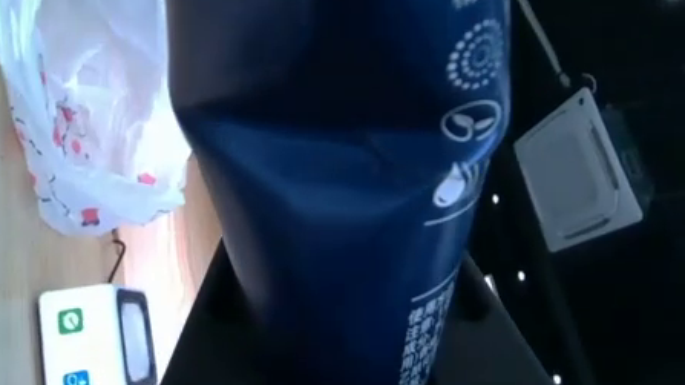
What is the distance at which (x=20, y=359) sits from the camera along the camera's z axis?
318 mm

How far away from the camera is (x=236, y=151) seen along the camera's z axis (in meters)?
0.052

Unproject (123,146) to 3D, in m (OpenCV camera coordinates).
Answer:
(-0.237, -0.050, 0.525)

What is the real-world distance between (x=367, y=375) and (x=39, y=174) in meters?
0.369

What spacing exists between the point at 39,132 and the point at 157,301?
482 mm

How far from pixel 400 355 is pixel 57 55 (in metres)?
0.553

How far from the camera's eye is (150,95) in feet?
1.784

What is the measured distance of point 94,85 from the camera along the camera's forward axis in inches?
21.08

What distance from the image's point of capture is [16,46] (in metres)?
0.261

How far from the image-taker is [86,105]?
0.530 m

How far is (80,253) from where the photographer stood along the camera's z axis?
0.502 metres

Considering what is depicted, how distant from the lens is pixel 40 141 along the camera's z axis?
1.017 ft

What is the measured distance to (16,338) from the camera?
1.037 ft

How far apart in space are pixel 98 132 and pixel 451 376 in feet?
1.776

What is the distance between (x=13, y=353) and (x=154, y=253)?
1.483 feet

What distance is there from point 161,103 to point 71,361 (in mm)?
311

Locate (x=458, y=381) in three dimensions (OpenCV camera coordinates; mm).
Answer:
(16, 26, 72)

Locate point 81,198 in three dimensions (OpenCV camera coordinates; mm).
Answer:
(-196, 5, 362)
